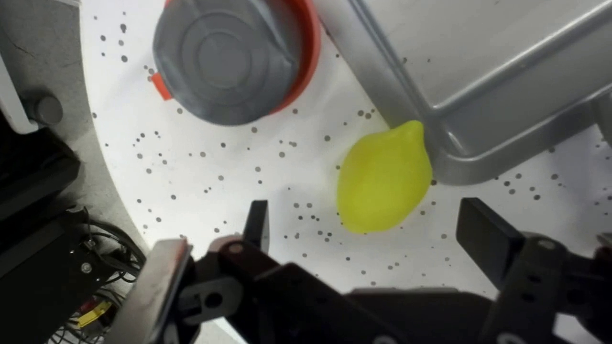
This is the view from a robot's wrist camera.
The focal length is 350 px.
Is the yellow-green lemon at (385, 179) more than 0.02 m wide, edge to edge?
Yes.
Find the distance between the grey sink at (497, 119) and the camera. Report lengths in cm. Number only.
17.2
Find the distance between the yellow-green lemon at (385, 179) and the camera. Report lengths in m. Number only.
0.150
